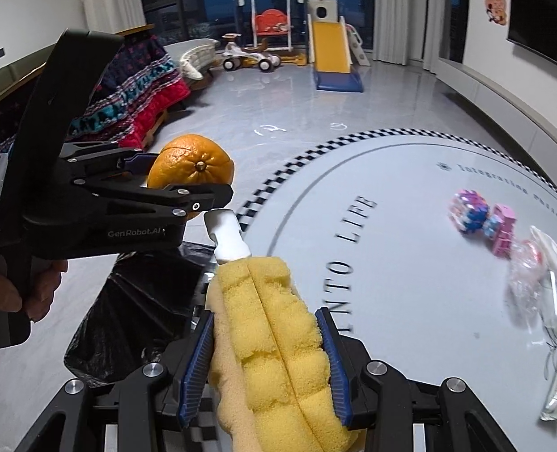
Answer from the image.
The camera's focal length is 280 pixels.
In camera coordinates, the surface at (364, 93) has a depth of 1866mm.
The estimated depth of the surface at (89, 312) from the camera is 445mm.
The distance from the camera to the surface at (439, 229) is 292mm.
Taking depth into account, the surface at (238, 33) and the surface at (364, 93) are 1567mm apart.
The scene depth at the surface at (134, 165) is 185mm.
In the real scene, the surface at (36, 287) and the surface at (439, 229) are separated by 388mm, point to point.
